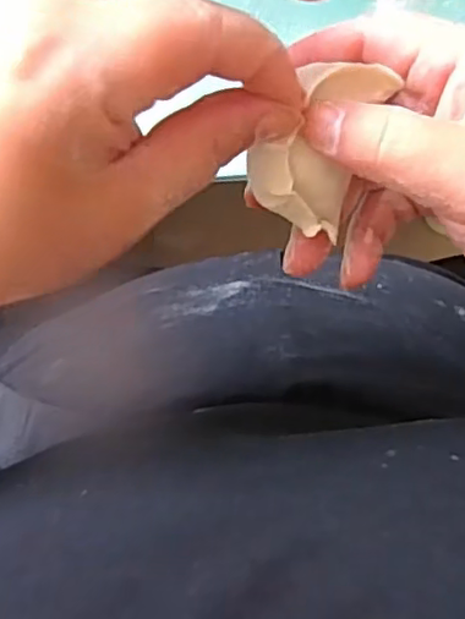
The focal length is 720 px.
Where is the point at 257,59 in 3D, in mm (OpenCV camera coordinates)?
(7, -61, 173)

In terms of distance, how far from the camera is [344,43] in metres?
0.208

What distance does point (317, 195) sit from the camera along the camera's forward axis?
0.211 metres

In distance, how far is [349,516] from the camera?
0.656 feet

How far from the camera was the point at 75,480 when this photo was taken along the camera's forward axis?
0.740 feet

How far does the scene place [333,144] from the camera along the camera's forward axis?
0.195m

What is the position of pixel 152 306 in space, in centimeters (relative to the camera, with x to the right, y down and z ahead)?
(-3.8, -0.2, 37.8)

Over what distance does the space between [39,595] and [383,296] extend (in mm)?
226

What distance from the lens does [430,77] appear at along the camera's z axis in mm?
197

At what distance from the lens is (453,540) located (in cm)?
18.9

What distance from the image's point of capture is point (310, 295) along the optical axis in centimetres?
35.9

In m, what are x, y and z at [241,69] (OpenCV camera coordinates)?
(0.003, -0.058, 0.172)

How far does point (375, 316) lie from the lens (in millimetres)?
350
